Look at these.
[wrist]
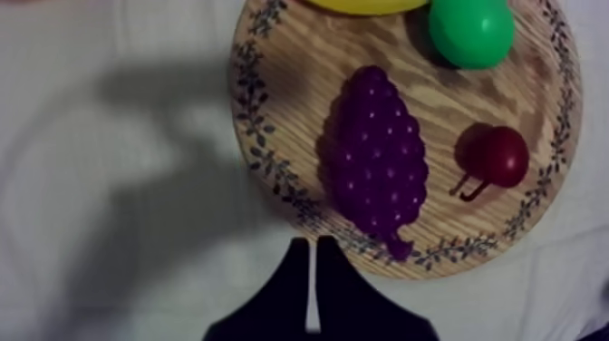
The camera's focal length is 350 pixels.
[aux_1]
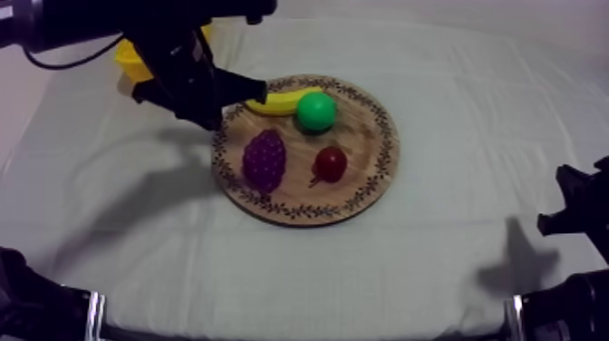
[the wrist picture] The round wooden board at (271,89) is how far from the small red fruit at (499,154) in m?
0.180 meters
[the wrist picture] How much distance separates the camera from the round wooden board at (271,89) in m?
0.258 meters
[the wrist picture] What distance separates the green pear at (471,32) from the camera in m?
0.206 meters
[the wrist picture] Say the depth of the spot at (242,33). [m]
0.248 meters
